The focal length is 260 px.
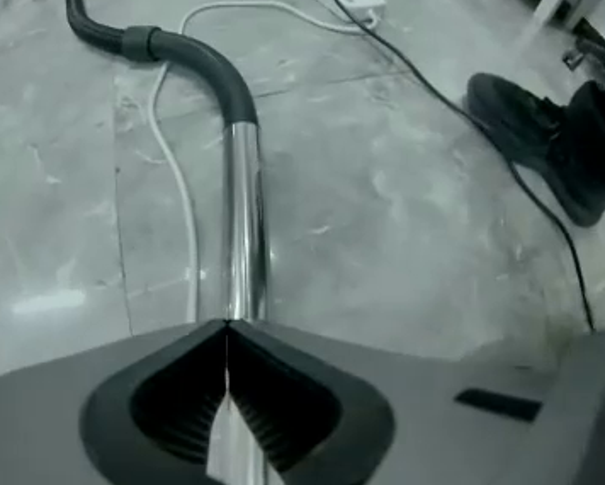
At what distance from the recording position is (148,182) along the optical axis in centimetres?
21.0

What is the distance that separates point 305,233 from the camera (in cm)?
22.9

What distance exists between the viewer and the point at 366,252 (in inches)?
9.29

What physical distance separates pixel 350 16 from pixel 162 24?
0.306 meters

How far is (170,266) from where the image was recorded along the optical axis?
7.73 inches

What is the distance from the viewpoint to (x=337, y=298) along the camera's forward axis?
0.220 meters

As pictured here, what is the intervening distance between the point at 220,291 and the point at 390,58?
384 mm

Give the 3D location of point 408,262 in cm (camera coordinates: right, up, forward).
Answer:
(9.6, -2.0, 24.1)

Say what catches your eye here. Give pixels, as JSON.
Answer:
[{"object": "wand", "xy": [242, 208]}]

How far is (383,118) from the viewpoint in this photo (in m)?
0.286

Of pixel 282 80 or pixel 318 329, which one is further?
pixel 282 80

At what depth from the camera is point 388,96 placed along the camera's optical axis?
0.981 feet

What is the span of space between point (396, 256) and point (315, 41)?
0.307 metres

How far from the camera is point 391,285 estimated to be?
23.3 cm

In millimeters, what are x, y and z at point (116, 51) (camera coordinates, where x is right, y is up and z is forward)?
(-241, 261, 228)

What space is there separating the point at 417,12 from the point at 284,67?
1.204ft

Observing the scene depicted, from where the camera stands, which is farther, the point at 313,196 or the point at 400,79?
the point at 400,79
